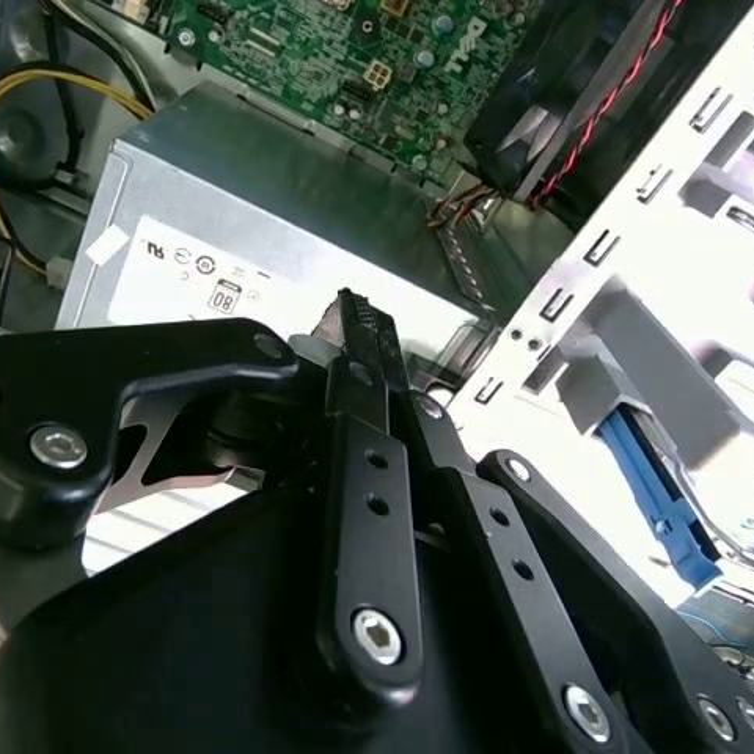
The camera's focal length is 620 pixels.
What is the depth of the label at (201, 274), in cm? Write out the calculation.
Actual size ≈ 5.6 cm
Opposite edges: (122, 269), (285, 280)
Size in the image = √((285 − 122)² + (280 − 269)²) = 163 px
Depth = focal length × actual size / size in the image = 620 × 5.6 / 163 = 21.3 cm
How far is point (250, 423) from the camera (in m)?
0.112
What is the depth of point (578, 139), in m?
0.179
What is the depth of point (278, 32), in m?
0.295
